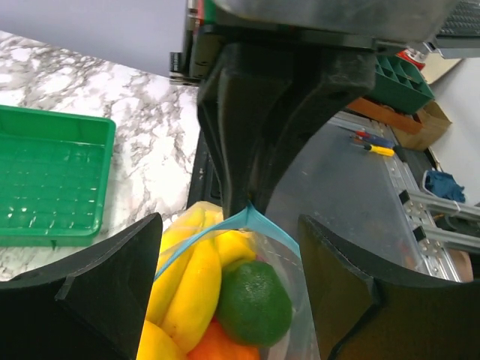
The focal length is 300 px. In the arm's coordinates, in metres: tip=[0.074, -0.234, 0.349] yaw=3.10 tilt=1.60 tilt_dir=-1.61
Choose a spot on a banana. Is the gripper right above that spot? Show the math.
Banana: at (188, 278)
Going straight down, the gripper lands at: (229, 220)
Gap right in the picture: about -0.007 m
Gap up in the picture: about 0.009 m (measured parallel to the ground, though from here the point appears below the landing spot)
Picture right, in the arm's axes = (cos(yaw), sin(yaw)) = (cos(3.10), sin(3.10)) = (-0.999, 0.042)
Picture up, in the arm's axes = (-sin(yaw), cos(yaw)) = (-0.042, -0.999)
Move = gap right * picture right + gap up * picture up = -0.007 * (-0.999, 0.042) + 0.009 * (-0.042, -0.999) = (0.007, -0.009) m
New position = tip + move = (0.074, -0.234) + (0.007, -0.009) = (0.081, -0.243) m
Distance to move = sqrt(0.007^2 + (-0.009)^2) = 0.011 m
Lined up (within 0.02 m)? 0.011 < 0.02, so yes
